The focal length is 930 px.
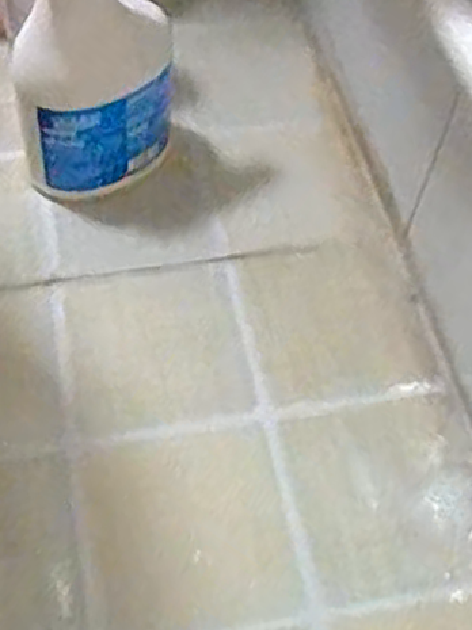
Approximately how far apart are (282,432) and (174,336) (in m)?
0.081

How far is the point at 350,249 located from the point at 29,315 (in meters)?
0.191

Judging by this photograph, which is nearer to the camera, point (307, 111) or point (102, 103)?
point (102, 103)

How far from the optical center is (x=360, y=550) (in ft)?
1.519

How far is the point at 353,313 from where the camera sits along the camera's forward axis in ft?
1.763

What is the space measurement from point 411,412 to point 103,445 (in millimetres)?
162

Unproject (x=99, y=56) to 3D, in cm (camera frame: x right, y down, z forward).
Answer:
(-7.2, -13.7, 48.2)

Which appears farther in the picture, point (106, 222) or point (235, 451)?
point (106, 222)

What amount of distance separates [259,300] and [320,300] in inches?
1.37

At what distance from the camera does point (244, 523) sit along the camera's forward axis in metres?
0.469

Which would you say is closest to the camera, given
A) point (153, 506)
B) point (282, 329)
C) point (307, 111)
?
point (153, 506)

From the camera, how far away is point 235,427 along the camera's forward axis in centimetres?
49.6

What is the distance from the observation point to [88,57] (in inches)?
18.88

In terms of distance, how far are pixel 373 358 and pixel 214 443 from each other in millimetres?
101

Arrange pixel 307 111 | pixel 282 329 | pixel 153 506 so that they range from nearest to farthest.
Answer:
pixel 153 506 → pixel 282 329 → pixel 307 111

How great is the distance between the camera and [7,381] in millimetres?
497

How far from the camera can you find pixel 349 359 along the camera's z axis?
0.523 m

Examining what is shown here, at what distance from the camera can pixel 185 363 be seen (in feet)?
1.689

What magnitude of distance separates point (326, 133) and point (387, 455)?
8.62 inches

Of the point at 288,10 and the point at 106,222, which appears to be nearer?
the point at 106,222

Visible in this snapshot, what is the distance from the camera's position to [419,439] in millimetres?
499

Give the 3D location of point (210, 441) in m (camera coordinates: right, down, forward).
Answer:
(-0.013, 0.064, 0.492)

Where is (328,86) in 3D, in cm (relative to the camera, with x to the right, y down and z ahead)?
(6.3, -15.4, 62.3)
